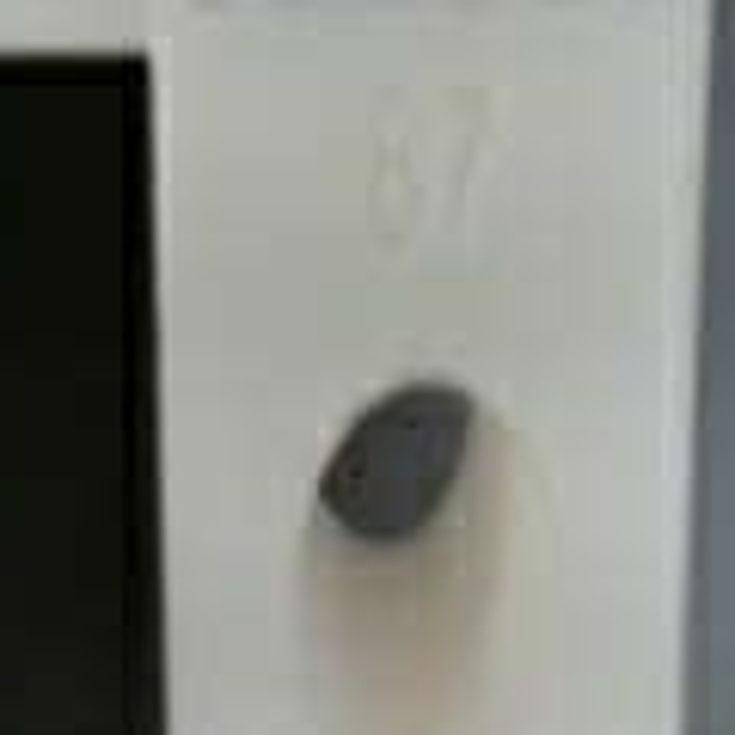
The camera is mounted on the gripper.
Prompt: What distance separates the spot at pixel [64, 444] from the camera in centimeters? Reply in plain English.
Response: The camera is 11.7 centimetres from the spot at pixel [64, 444].

Prompt: what depth is the spot at pixel [9, 278] at
I need it in centimeters. Reply in plain English.
Response: Roughly 11.4 centimetres.

Prompt: Checking: how far is the spot at pixel [64, 186] from my camera right now in centimeters? Reply in plain English.
Response: Depth: 11.3 centimetres.

Prompt: What is the depth value of the spot at pixel [401, 480] in centimeters? Reply in plain English.
Response: Approximately 11.9 centimetres.

Prompt: what is distance of the spot at pixel [15, 199] to the camera
I need it in centimeters. Reply in plain English.
Response: 11.2 centimetres.

Prompt: the depth at the spot at pixel [45, 168] in centimeters? Reply in plain English.
Response: About 11.2 centimetres.

Prompt: Camera distance of the spot at pixel [39, 376] in centimeters? Reply in plain English.
Response: Roughly 11.6 centimetres.

